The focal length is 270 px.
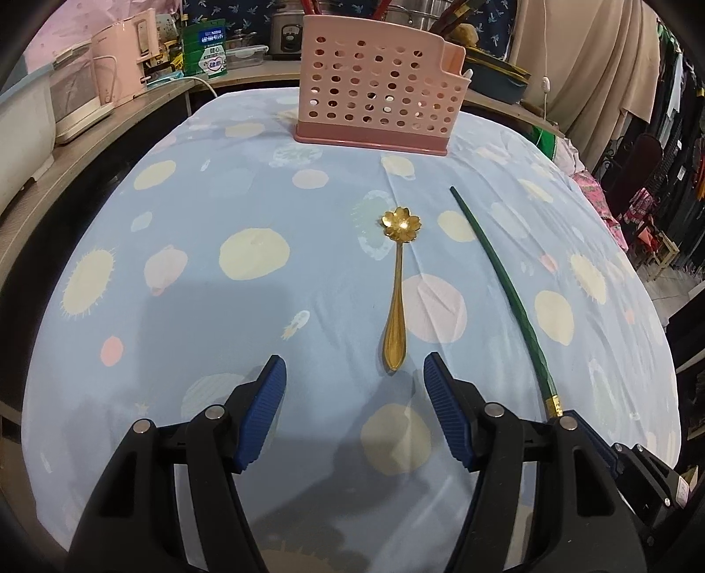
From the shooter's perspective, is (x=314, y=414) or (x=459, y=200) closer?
(x=314, y=414)

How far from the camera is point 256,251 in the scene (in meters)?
0.166

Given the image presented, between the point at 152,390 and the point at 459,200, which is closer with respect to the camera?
the point at 152,390

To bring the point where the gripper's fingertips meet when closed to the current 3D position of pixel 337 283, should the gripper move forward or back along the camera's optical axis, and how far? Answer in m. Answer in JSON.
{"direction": "forward", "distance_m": 0.029}

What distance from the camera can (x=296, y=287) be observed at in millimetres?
154

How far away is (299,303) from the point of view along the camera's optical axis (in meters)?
0.148

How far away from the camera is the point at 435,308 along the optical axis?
0.157 m

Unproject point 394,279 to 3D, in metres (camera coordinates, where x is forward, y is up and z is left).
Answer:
(0.167, 0.004, -0.025)

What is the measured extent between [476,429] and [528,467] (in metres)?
0.086

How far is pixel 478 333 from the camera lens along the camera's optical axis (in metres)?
0.149

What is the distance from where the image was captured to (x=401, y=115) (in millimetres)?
246

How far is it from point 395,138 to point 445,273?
184mm

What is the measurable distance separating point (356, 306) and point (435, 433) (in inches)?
3.15

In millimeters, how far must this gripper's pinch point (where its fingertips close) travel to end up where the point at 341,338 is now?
13

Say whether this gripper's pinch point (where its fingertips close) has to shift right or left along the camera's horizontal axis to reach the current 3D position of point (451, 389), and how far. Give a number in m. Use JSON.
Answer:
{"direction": "right", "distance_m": 0.036}

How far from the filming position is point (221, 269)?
0.155 metres

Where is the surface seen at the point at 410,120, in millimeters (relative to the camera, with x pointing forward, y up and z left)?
(252, 182, -62)

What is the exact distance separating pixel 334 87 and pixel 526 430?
0.298m

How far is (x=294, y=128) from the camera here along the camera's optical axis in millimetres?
281

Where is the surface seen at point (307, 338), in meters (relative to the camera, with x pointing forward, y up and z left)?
(0.137, -0.027, 0.024)

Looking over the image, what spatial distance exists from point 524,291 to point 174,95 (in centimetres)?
64.6

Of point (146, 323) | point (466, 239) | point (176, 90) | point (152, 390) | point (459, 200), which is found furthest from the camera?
point (176, 90)

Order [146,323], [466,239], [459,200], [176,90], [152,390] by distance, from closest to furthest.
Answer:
[152,390], [146,323], [466,239], [459,200], [176,90]

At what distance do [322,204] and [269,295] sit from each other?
88 mm

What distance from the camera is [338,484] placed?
0.315 ft

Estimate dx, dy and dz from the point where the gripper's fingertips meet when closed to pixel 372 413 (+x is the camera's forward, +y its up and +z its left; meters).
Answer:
(-0.013, -0.025, -0.009)

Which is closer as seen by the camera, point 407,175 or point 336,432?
point 336,432
